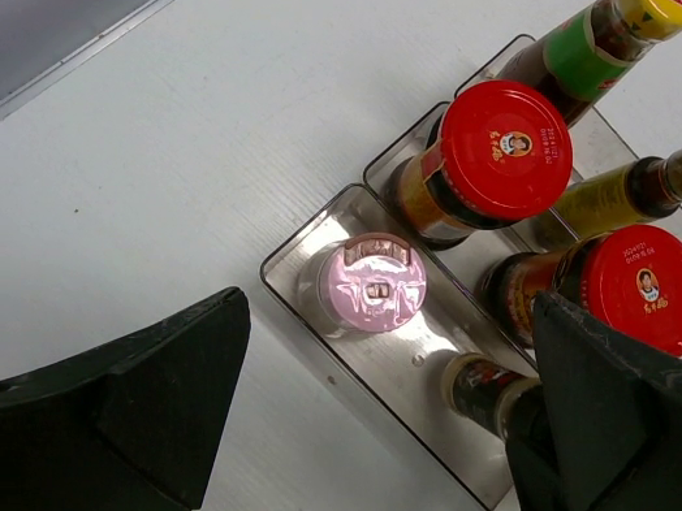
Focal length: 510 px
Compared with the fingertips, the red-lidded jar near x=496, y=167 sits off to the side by 4 cm to the right.
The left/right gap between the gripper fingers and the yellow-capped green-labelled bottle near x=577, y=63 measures 8 cm to the right.
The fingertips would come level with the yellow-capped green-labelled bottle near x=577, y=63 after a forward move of 14 cm.
